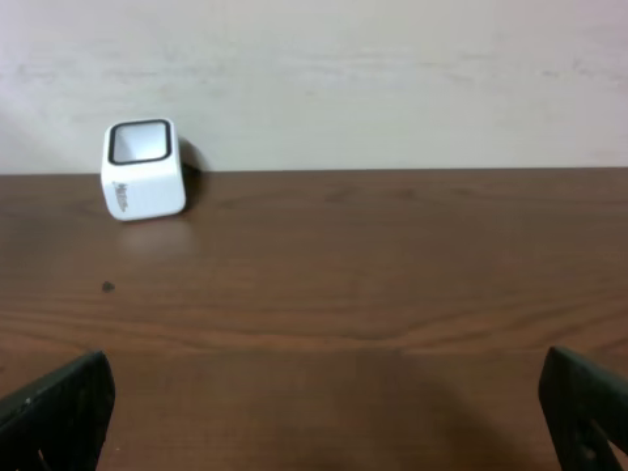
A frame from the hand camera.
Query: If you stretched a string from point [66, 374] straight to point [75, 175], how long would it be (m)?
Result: 0.640 m
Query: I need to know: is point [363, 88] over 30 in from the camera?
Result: no
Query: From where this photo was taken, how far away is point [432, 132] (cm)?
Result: 58.4 cm
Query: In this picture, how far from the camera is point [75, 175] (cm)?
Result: 63.2 cm
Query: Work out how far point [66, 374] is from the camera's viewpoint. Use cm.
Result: 8.2 cm
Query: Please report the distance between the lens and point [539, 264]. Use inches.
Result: 15.8 in
